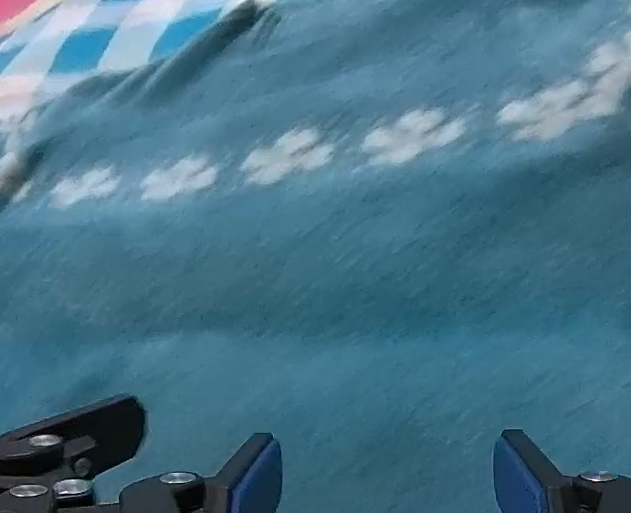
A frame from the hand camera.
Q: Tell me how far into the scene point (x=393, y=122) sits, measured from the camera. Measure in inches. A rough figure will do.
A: around 14 inches
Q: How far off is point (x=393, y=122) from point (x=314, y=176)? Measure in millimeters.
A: around 51 millimeters
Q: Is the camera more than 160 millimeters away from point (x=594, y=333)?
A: yes
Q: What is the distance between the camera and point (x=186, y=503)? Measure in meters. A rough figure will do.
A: around 0.09 meters
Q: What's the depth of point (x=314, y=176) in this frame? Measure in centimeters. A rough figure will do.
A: around 35 centimeters
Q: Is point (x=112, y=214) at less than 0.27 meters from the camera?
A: no
